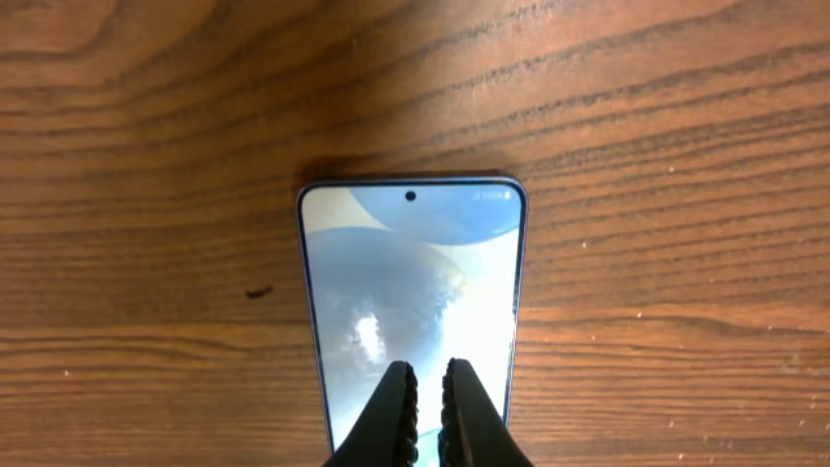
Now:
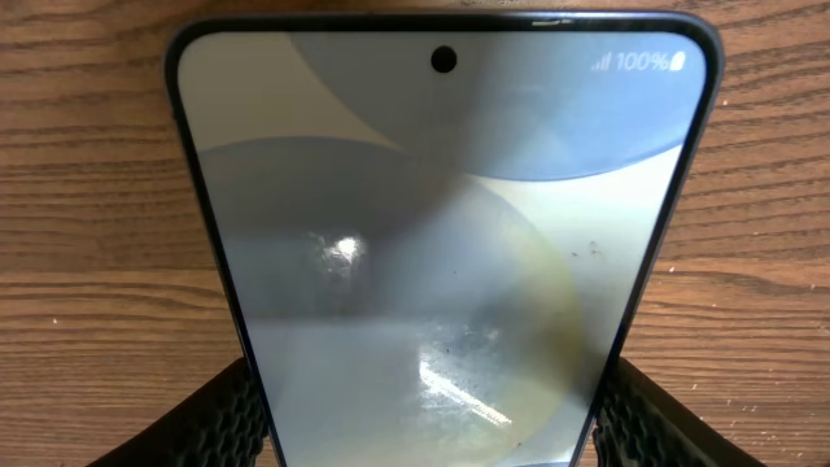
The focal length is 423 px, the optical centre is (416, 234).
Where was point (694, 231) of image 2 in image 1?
[656, 280]
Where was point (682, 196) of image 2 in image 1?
[642, 250]
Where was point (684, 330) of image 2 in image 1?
[655, 370]
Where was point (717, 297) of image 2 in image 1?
[683, 340]
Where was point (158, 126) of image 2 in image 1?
[171, 197]
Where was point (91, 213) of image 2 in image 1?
[106, 273]
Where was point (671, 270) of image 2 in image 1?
[638, 315]
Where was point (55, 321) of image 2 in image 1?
[66, 372]
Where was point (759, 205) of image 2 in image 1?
[711, 256]
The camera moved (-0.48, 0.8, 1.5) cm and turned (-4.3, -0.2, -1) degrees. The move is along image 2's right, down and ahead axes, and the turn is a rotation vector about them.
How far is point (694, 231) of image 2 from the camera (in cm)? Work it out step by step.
Same point in image 1: (656, 280)
Lens distortion: small
Without the rotation = (656, 280) rotated by (4.3, 0.2, 1) degrees = (656, 252)
Shift in x = 656 - 694 = -38 px
Pixels from centre = 656 - 416 = 240 px
Depth = (focal length * move right - pixels from centre * move ahead) / shift = (423 * (-0.48) - 240 * 1.5) / (-38) = (-203.04 - 360) / (-38) = -563.04 / (-38) = 14.8 cm
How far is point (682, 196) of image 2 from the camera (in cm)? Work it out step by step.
Same point in image 1: (642, 250)
Lens distortion: small
Without the rotation = (642, 250) rotated by (4.3, 0.2, 1) degrees = (644, 222)
Shift in x = 644 - 682 = -38 px
Pixels from centre = 644 - 416 = 228 px
Depth = (focal length * move right - pixels from centre * move ahead) / shift = (423 * (-0.48) - 228 * 1.5) / (-38) = (-203.04 - 342) / (-38) = -545.04 / (-38) = 14.3 cm
